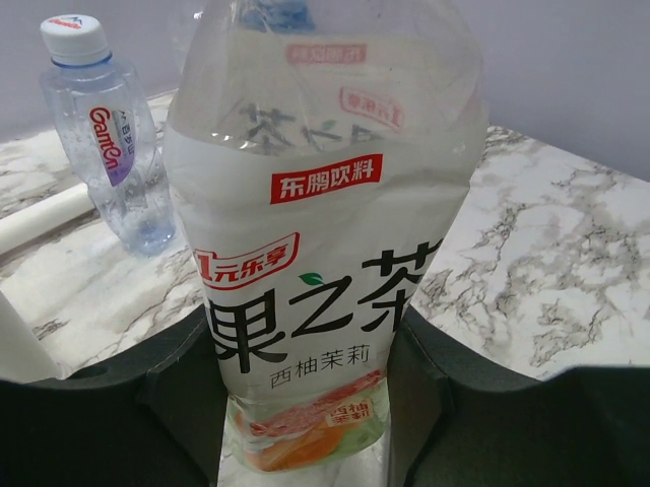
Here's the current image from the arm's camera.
[INFO] camera depth of the surface at x=287, y=161: 7.4 centimetres
[INFO] the surface at x=518, y=224 distance from viewpoint: 39.7 centimetres
[INFO] larger camera distance the surface at x=359, y=129 or the surface at x=528, y=298: the surface at x=528, y=298
[INFO] viewer distance to the surface at x=131, y=61: 56.0 centimetres
[INFO] the surface at x=241, y=220 observed depth: 7.8 centimetres
[INFO] the surface at x=311, y=217 distance from lens: 8.4 centimetres
[INFO] range the surface at x=241, y=220 to the surface at x=131, y=61: 60.7 centimetres
